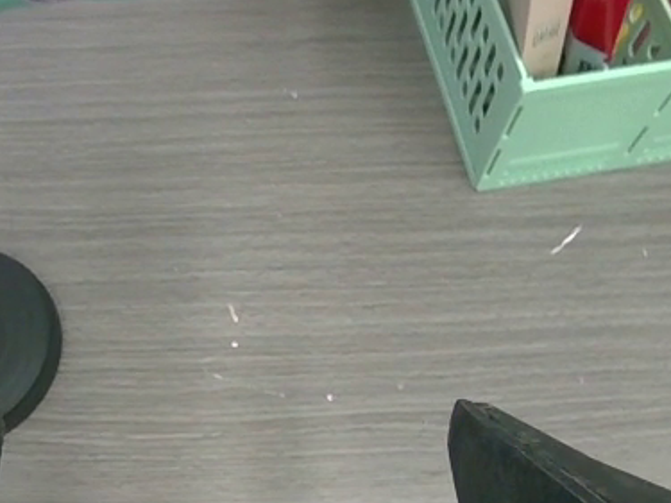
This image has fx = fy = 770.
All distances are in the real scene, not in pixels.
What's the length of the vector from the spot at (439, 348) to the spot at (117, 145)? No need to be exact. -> 8 in
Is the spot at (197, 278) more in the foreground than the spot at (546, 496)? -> No
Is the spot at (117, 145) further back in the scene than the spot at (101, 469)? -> Yes
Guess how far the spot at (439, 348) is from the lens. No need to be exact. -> 16 in
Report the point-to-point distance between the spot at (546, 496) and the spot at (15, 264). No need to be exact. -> 14 in
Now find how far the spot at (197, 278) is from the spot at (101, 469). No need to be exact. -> 4 in
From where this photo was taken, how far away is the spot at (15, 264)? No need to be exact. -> 15 in
